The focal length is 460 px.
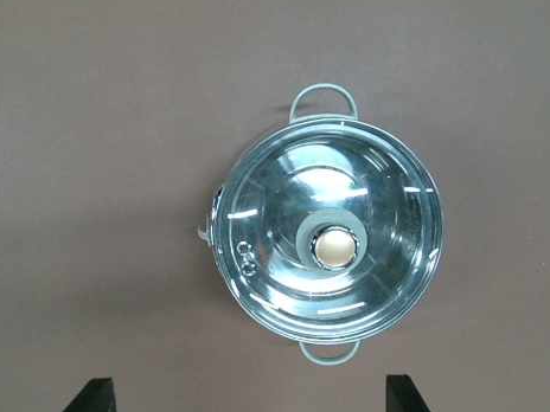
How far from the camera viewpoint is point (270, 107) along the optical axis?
586 millimetres

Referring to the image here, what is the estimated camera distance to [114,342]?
2.068 feet

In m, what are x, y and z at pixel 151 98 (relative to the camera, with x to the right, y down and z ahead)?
(-0.156, -0.135, 0.584)

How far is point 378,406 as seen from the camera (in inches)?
25.41

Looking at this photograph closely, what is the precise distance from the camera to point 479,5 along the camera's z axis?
0.568 meters

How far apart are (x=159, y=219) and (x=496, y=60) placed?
478 millimetres

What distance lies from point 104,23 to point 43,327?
0.412 meters

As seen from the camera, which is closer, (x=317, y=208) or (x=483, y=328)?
(x=317, y=208)

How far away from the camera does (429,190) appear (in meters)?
0.472

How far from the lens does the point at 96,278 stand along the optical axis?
2.027 ft

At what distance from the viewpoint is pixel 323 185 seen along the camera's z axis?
0.561 m

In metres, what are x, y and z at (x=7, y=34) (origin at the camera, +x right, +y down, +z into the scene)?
(-0.331, -0.212, 0.573)

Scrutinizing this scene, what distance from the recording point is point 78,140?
0.592 m

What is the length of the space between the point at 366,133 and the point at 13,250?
48.4cm

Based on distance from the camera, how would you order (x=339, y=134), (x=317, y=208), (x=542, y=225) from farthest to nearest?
1. (x=542, y=225)
2. (x=317, y=208)
3. (x=339, y=134)

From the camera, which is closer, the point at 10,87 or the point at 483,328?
the point at 10,87

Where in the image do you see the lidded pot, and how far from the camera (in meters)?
(328, 242), 0.428 meters

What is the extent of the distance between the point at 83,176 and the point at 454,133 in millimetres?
484
